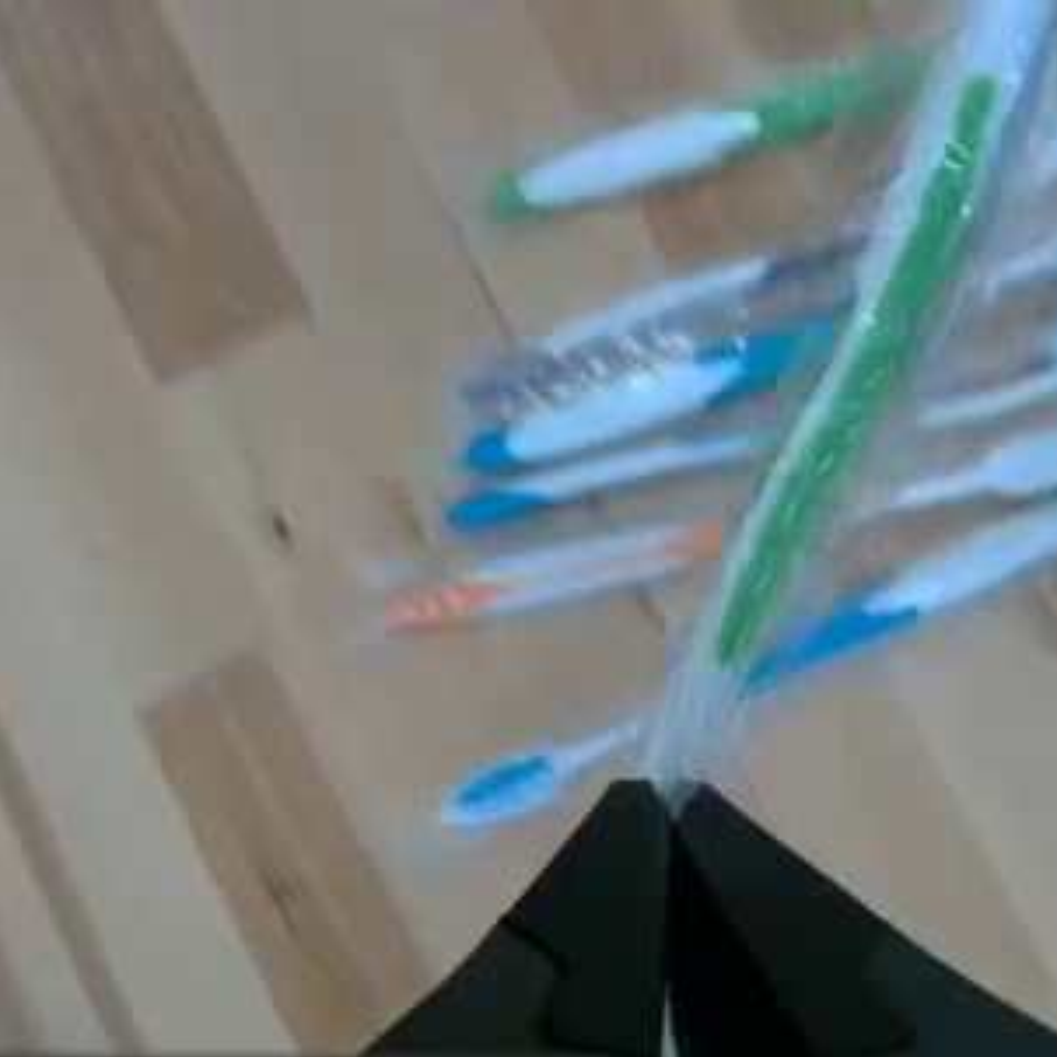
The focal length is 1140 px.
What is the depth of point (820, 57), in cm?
29.4
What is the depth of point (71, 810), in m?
0.298
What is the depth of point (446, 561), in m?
0.294
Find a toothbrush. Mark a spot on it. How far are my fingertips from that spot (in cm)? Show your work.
Where the fingertips would meet: at (664, 827), depth ~ 10.9 cm
Toothbrush: at (736, 369), depth ~ 28.3 cm
Forward = object depth - fingertip depth = 28.3 - 10.9 = 17.4 cm
Right of the fingertips ~ 3.5 cm
Down from the fingertips ~ -8.4 cm
Distance = sqrt(forward**2 + right**2 + down**2) = sqrt(17.4**2 + 3.5**2 + (-8.4)**2) = 19.6 cm
